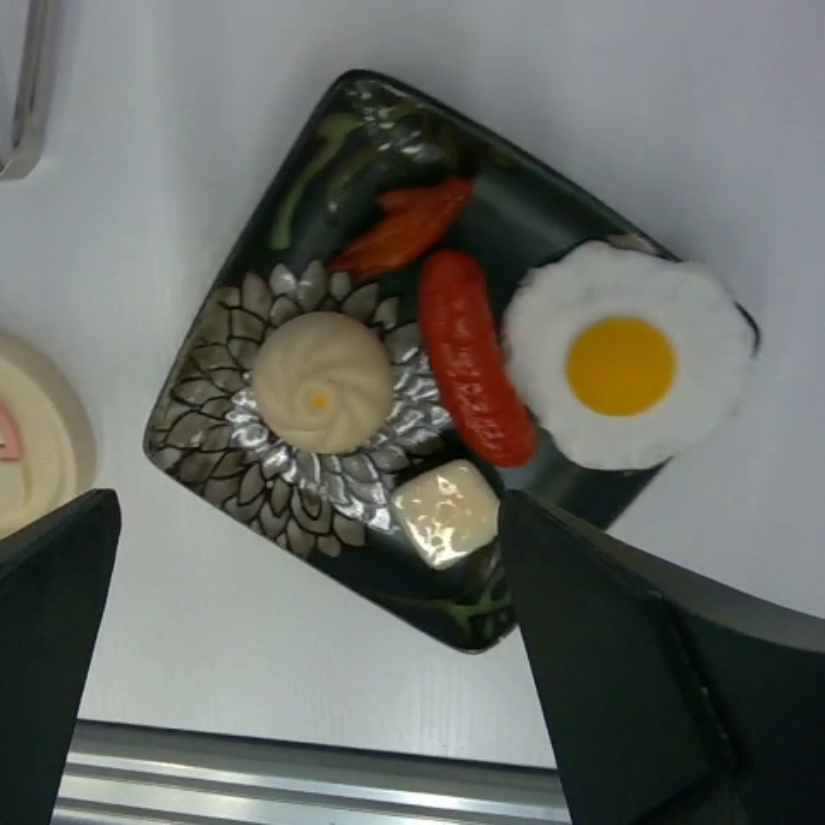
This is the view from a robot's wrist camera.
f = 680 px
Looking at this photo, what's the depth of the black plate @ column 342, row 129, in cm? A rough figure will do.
About 25 cm from the camera.
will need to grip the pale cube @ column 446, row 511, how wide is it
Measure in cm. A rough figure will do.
The pale cube @ column 446, row 511: about 4 cm.
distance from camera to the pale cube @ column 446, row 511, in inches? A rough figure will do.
Its depth is about 11 in.
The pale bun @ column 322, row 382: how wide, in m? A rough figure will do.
Around 0.06 m, I'd say.
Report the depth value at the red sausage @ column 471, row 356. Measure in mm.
259 mm, roughly.
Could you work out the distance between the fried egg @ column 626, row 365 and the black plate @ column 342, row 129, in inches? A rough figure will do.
They're about 6 in apart.
